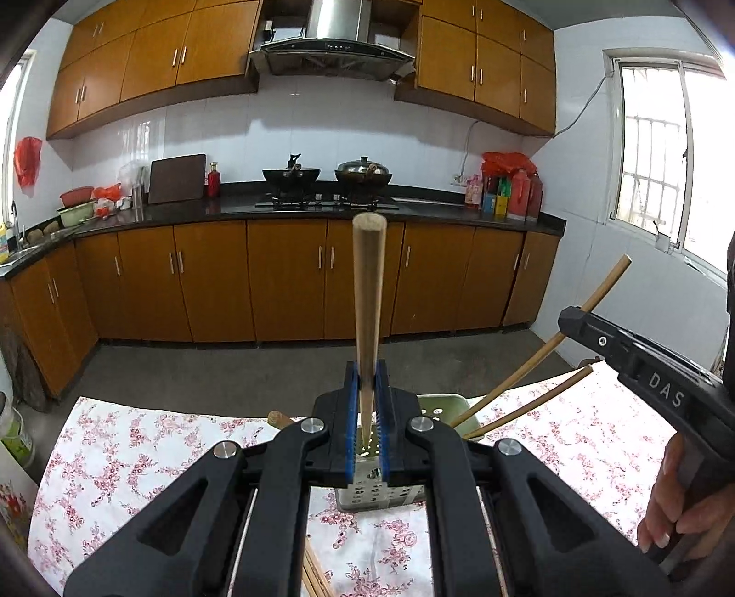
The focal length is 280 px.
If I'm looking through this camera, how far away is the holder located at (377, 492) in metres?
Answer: 0.25m
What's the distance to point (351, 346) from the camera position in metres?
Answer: 1.63m
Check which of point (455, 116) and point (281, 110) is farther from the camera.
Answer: Point (455, 116)
